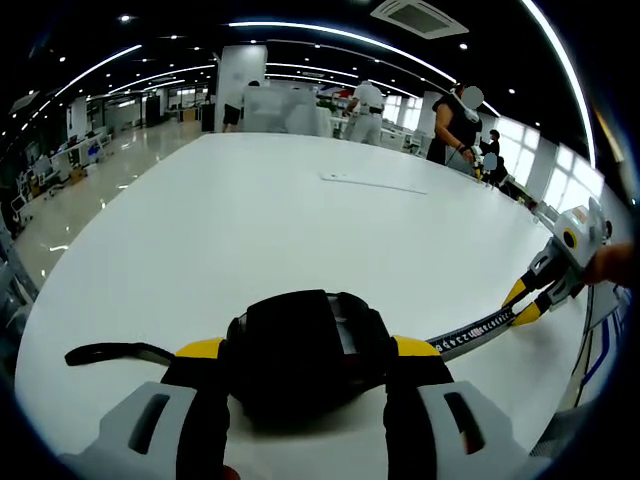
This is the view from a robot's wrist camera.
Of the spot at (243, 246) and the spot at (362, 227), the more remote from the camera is the spot at (362, 227).
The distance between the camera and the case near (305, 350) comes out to seven centimetres.
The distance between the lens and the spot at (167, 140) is three hundred thirty-five centimetres.
